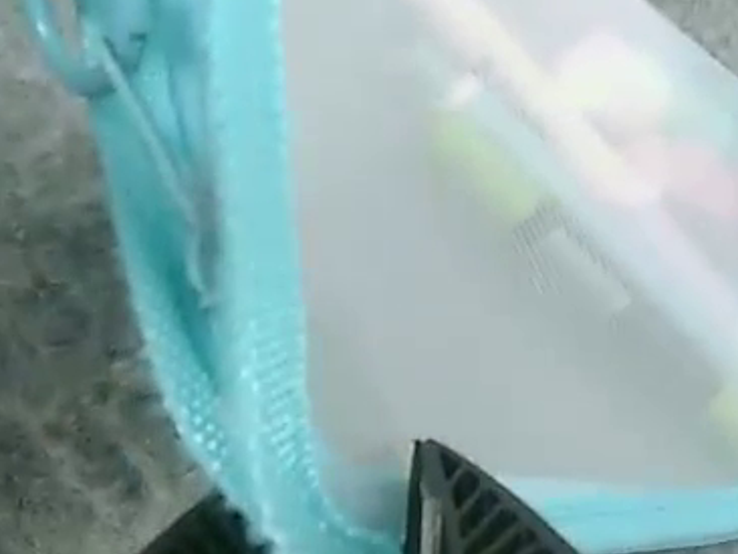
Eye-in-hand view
[request] I want to know how far the spot at pixel column 605, row 93 is from the camera.
[reply] Approx. 28.2 centimeters
[request] From the spot at pixel column 222, row 454, how far is the spot at pixel column 654, row 43?
[reply] Approx. 23.1 centimeters
[request] Could you work out the distance between the spot at pixel column 45, row 101 and the spot at pixel column 63, row 486?
[reply] Approx. 9.2 centimeters
[request] Quick one: the spot at pixel column 45, row 101 or the spot at pixel column 63, row 486, which is farther out from the camera?
[reply] The spot at pixel column 45, row 101
[request] Which one is closer to the lens, the spot at pixel column 654, row 43 or the spot at pixel column 222, row 454, in this image?
[reply] The spot at pixel column 222, row 454
[request] The spot at pixel column 61, row 307 is how far from the camera?
[reply] Approx. 20.8 centimeters
